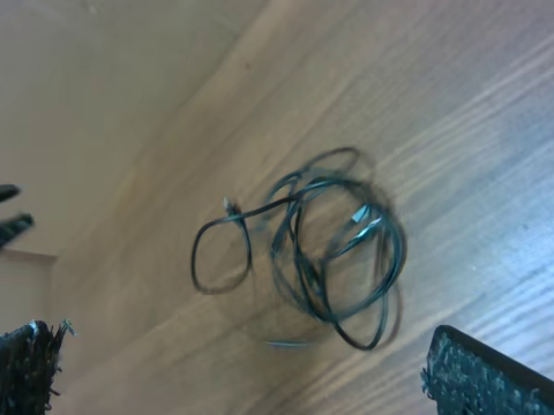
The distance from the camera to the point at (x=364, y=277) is 40cm.
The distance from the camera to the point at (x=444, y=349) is 9cm.
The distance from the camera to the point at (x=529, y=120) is 33cm.
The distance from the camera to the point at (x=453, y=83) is 38cm.
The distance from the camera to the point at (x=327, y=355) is 41cm.
